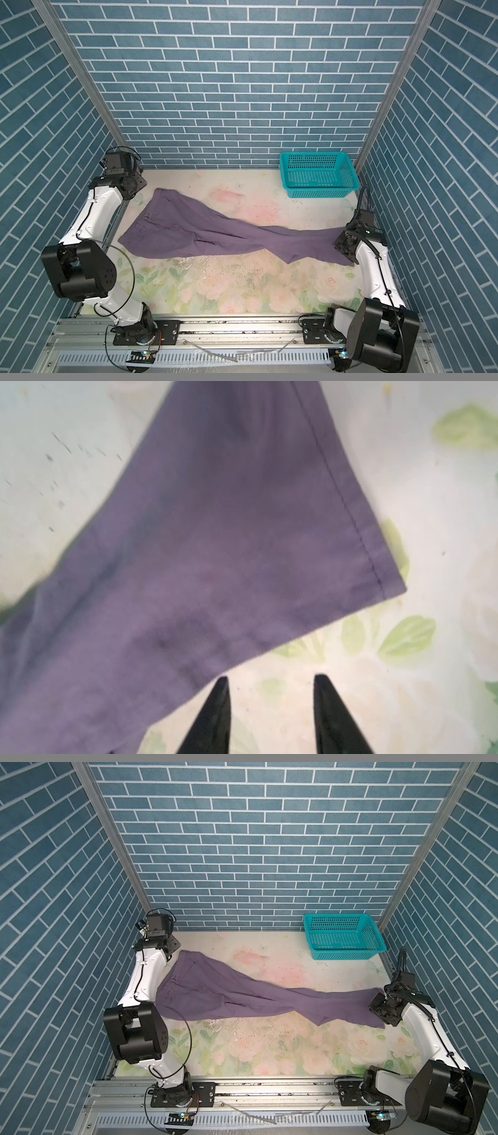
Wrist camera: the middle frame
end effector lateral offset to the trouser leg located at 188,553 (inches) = 2.1 left
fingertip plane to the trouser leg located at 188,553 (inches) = 4.2
